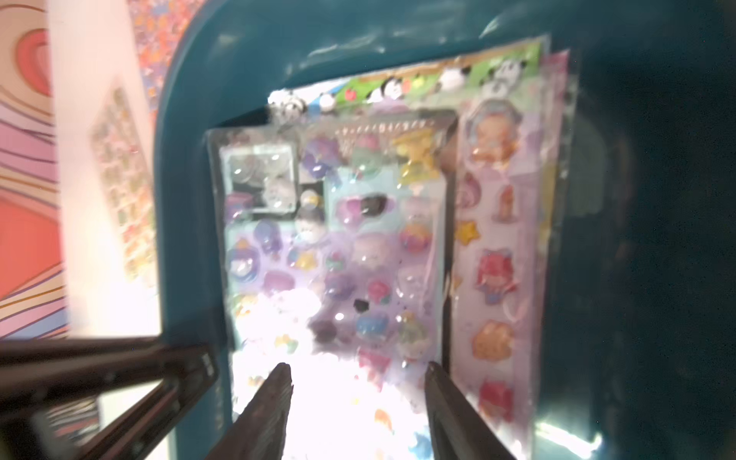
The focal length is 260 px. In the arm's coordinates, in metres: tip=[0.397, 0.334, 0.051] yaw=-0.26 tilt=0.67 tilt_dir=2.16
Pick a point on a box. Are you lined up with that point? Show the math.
Box: pixel (637, 199)
Going straight down, the gripper lands at: (374, 359)
Error right in the image: about 0.081 m
Error up in the image: about 0.061 m
Image right, in the arm's axes = (cos(yaw), sin(yaw)) = (cos(-0.26), sin(-0.26)) = (0.966, -0.257)
Image up, in the arm's axes = (-sin(yaw), cos(yaw)) = (0.257, 0.966)
Move = error right * image right + error up * image up = 0.081 * (0.966, -0.257) + 0.061 * (0.257, 0.966) = (0.094, 0.038) m
New position = tip + move = (0.397, 0.334) + (0.094, 0.038) = (0.491, 0.372) m
Length of the move = sqrt(0.094^2 + 0.038^2) = 0.101 m
Lined up (within 0.02 m)? 0.101 >= 0.02, so no
